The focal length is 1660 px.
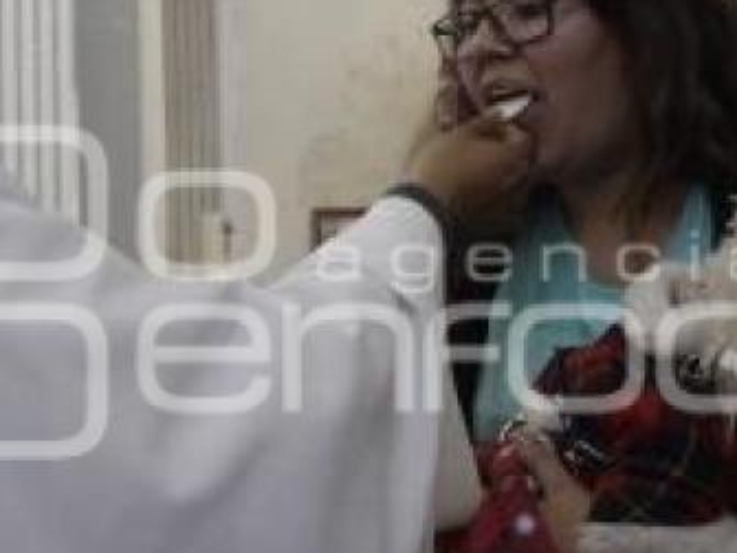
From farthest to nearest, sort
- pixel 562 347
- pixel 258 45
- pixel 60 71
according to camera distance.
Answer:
1. pixel 258 45
2. pixel 60 71
3. pixel 562 347

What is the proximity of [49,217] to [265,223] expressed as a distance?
4.59 m

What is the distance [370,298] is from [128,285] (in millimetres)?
198

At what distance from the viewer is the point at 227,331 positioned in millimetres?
1258

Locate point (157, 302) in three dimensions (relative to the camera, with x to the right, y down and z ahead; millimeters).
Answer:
(-159, 20, 1249)

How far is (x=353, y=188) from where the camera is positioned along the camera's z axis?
22.5ft

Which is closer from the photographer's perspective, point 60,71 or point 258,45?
point 60,71

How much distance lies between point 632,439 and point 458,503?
0.17 m

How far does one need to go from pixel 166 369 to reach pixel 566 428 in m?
0.43

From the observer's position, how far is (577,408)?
4.88 ft

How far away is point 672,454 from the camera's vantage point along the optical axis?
4.62 feet

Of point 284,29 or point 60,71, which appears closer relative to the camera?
point 60,71

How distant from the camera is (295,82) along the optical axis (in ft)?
22.2

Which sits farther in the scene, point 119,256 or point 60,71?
point 60,71

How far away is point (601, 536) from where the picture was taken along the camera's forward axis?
1.39 metres

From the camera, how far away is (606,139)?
5.48 ft

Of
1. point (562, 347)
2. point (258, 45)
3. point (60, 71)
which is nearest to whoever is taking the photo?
point (562, 347)

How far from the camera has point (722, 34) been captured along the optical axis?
1669 millimetres

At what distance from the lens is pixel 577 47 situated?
1657 mm

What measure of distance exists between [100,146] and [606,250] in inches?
138

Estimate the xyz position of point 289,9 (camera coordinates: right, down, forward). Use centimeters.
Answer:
(-32, -108, 678)

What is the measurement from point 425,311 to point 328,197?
5.44 m

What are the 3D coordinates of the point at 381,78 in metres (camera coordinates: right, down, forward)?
(0.05, -0.82, 6.87)
